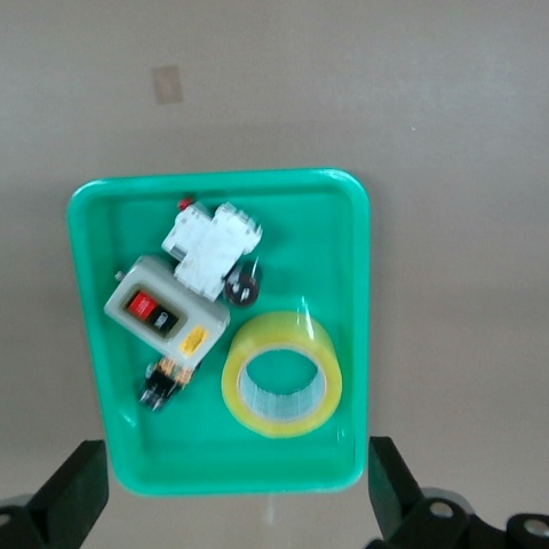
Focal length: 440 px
Distance from the end of the fingers to the tape at (278, 416), please. No need to be exact.
27 cm.
Lateral offset, tool tip to the green tray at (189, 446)? No need to be exact.
Left: 8 cm.
tcp to the green tray along the approach axis, how far
No need to be exact.
31 cm.
